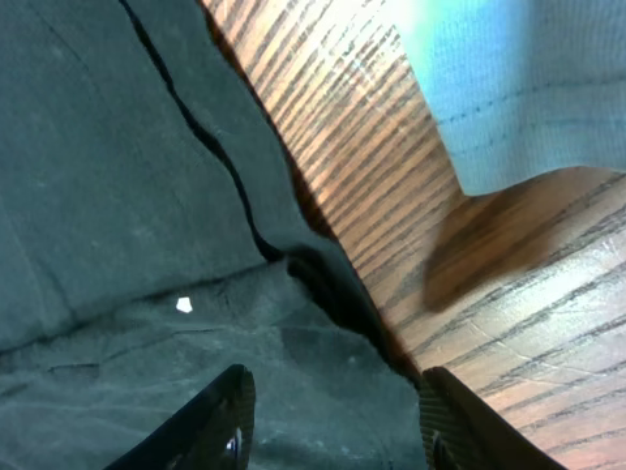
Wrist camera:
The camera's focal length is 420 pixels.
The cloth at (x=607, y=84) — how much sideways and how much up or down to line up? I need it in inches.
1.5 inches to the right, 2.6 inches up
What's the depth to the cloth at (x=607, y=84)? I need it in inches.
2.4 inches
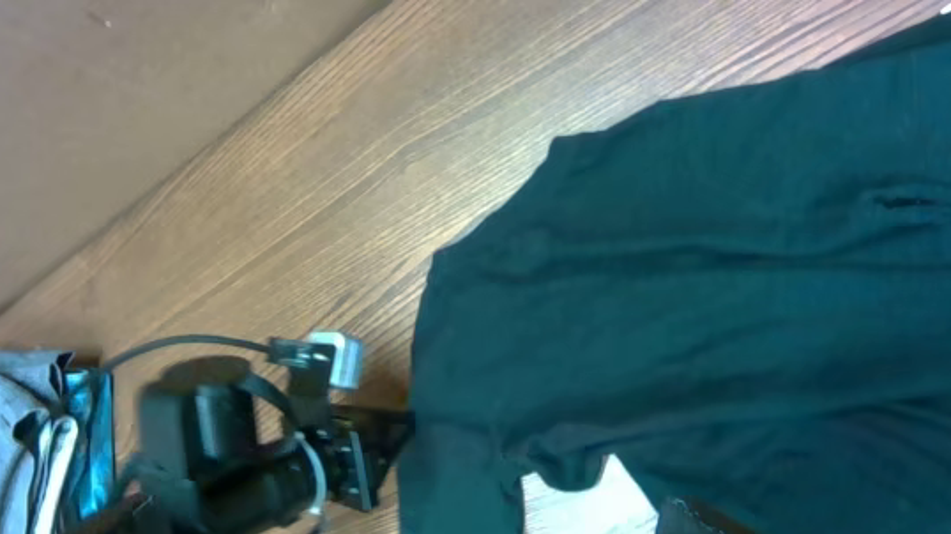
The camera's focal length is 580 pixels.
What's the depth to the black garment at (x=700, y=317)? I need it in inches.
16.5 inches
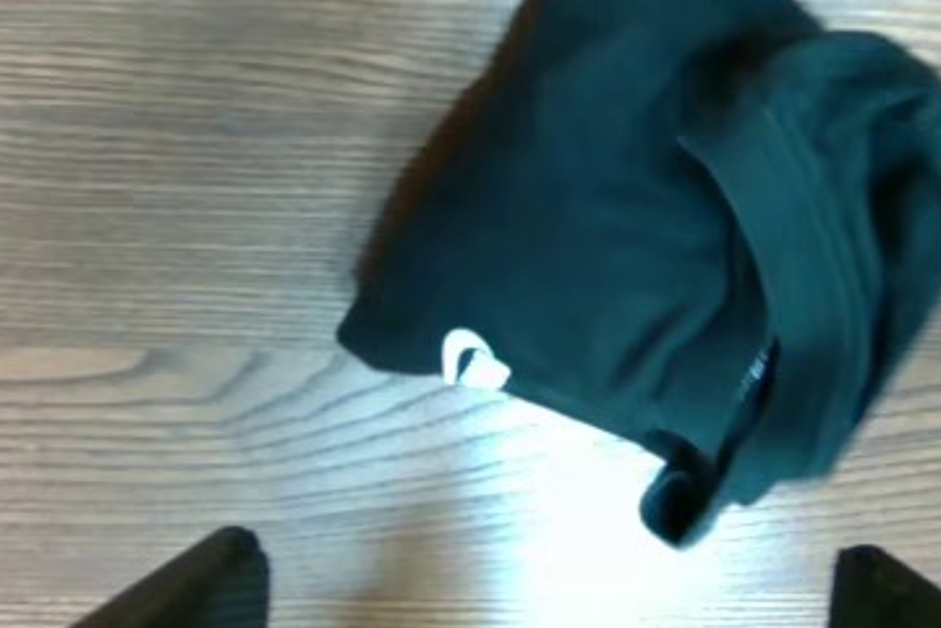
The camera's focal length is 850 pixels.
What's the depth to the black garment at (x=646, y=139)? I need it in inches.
9.7 inches
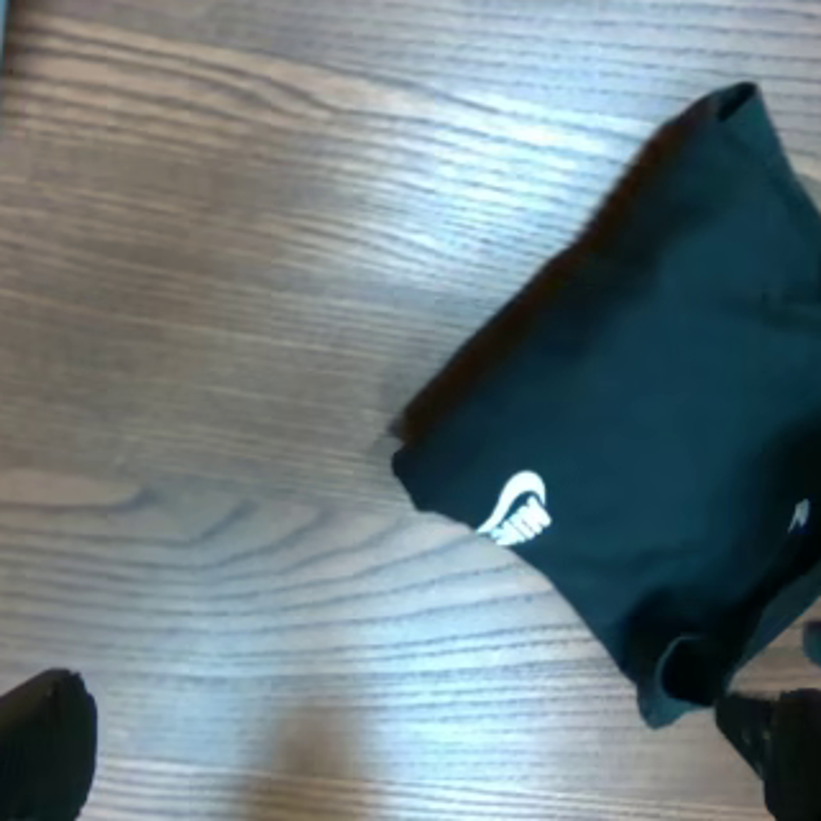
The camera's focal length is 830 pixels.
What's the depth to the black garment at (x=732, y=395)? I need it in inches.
12.6 inches
